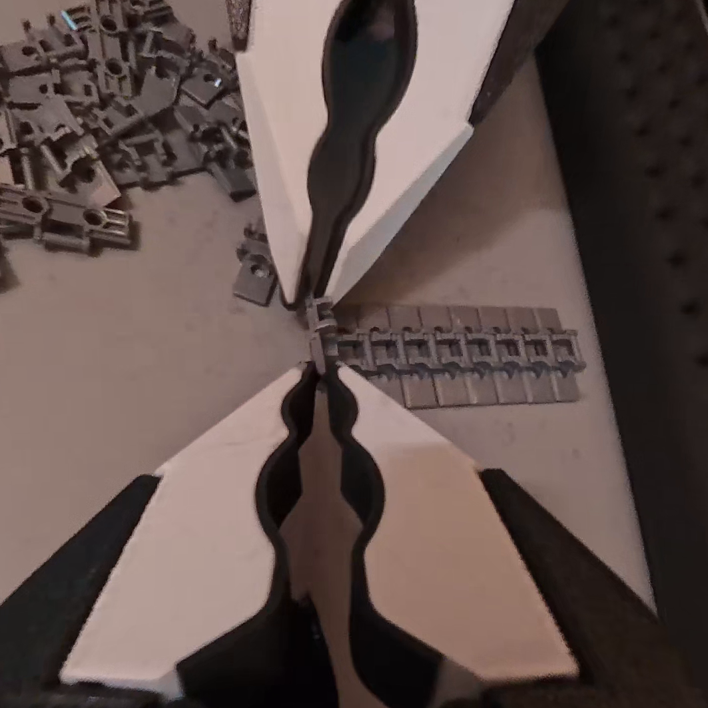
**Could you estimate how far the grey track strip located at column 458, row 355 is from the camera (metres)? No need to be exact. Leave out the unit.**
0.19

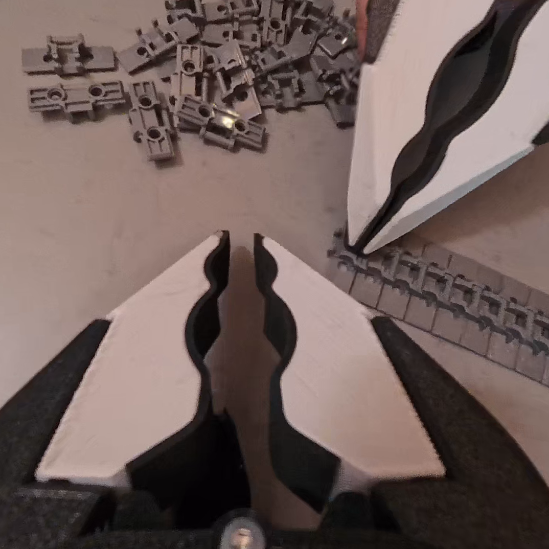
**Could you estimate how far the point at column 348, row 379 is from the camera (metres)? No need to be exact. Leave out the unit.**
0.08

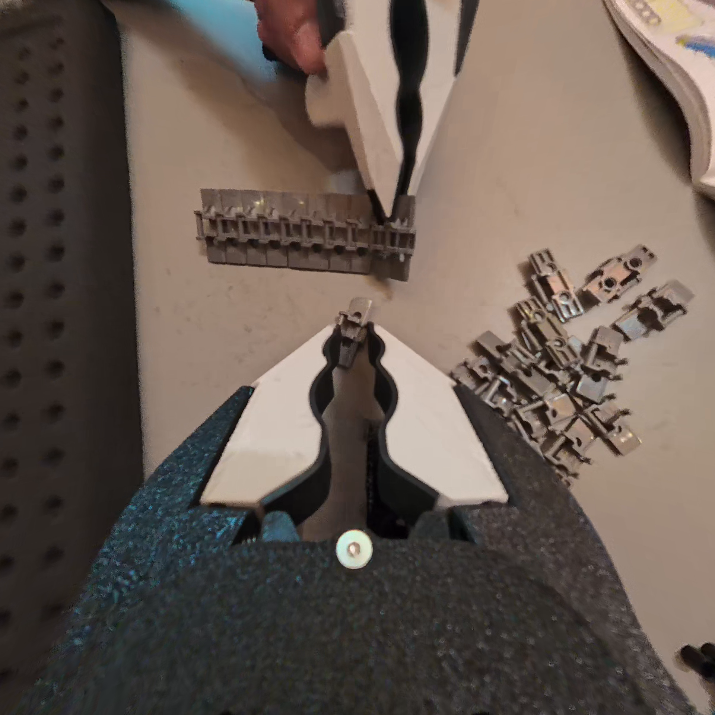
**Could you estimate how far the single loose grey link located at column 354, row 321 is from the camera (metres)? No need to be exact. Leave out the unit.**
0.15

